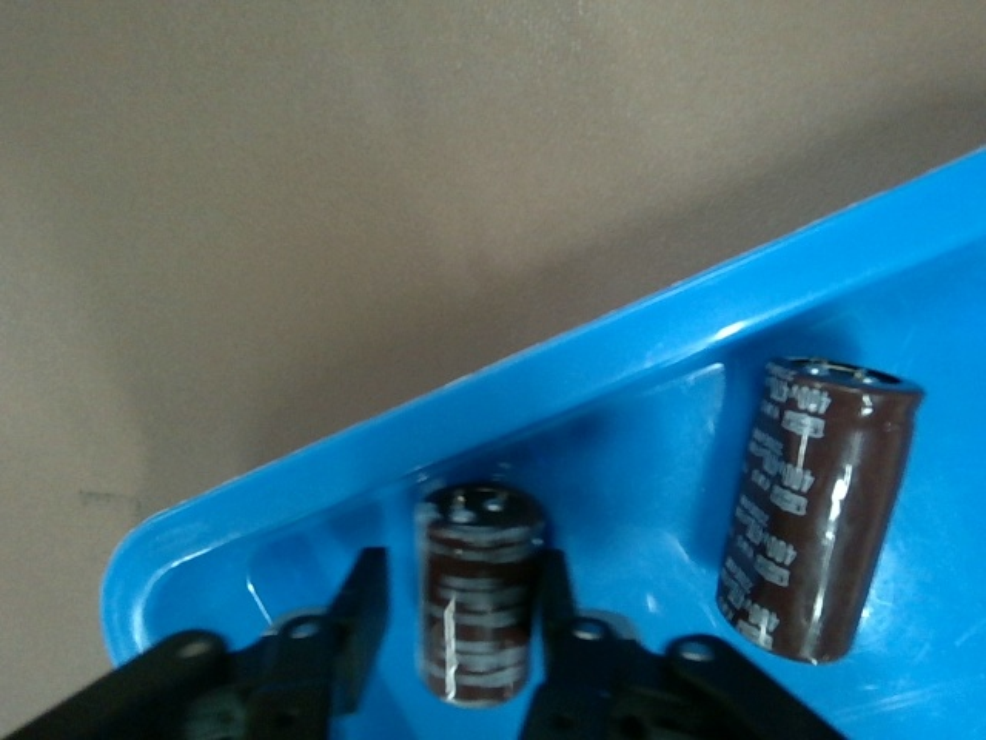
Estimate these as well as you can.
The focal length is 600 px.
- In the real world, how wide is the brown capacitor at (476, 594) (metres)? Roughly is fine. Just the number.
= 0.03
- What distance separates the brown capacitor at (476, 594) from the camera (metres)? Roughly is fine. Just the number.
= 0.13
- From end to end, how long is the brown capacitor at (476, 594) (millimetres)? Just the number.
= 53
